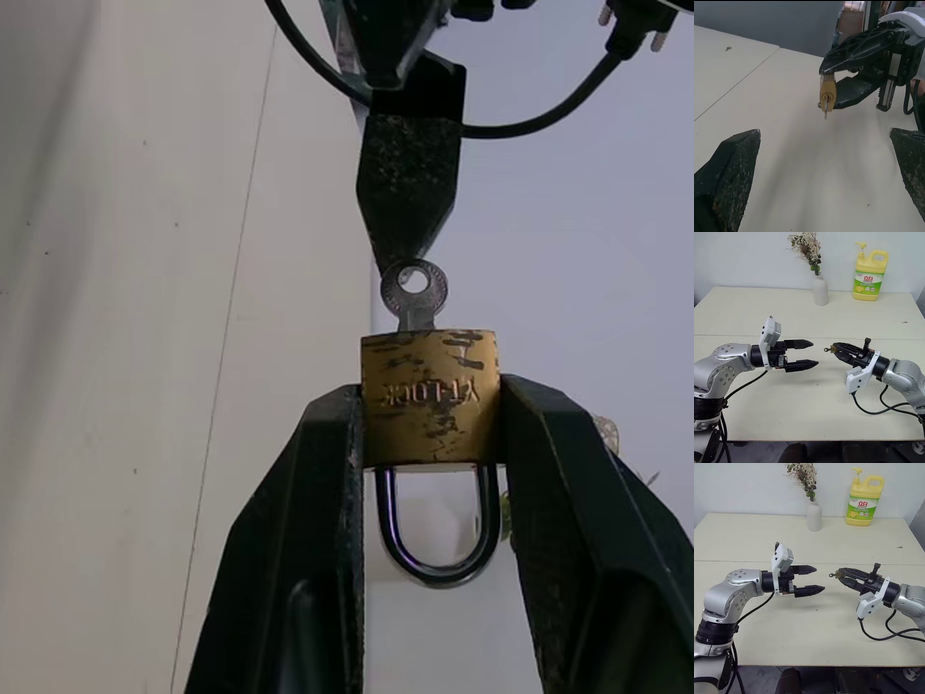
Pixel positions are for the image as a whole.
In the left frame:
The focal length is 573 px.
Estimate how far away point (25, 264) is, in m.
0.210
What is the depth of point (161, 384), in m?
0.284
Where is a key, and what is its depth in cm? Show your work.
Location: (414, 296)
Endpoints: (382, 294), (447, 294)
Apparent size = 447 - 382 = 65 px
True size ~ 1.3 cm
Depth = focal length * true size / apparent size = 573 * 1.3 / 65 = 11.5 cm
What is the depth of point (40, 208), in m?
0.221
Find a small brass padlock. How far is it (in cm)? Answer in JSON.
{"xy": [428, 397], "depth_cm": 9.4}
